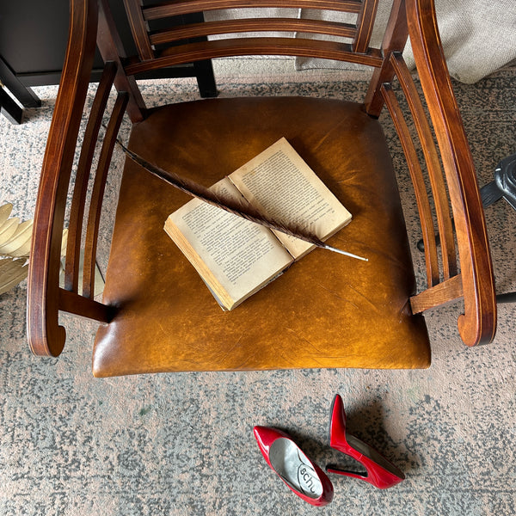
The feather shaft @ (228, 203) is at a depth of one hundred four centimetres.
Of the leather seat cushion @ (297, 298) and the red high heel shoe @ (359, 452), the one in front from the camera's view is the leather seat cushion.
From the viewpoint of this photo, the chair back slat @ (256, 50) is one hundred ten centimetres away.
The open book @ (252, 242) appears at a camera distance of one hundred five centimetres.
